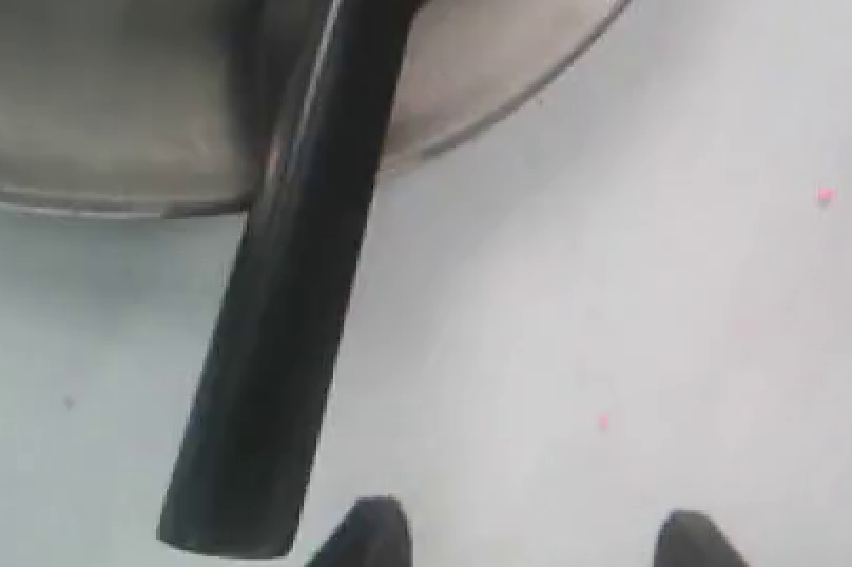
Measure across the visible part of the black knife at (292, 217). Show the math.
Real size ≈ 2.0 cm
Endpoints: (250, 207), (363, 236)
Apparent size = √((363 - 250)² + (236 - 207)²) = 117 px
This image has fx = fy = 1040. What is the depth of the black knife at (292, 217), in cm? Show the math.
Depth = focal length · real size / apparent size = 1040 · 2.0 / 117 = 17.8 cm
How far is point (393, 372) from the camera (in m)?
0.24
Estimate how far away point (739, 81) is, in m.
0.29
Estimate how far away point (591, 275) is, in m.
0.27
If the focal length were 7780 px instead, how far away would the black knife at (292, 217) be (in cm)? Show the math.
Depth = focal length · real size / apparent size = 7780 · 2.0 / 117 = 133.0 cm
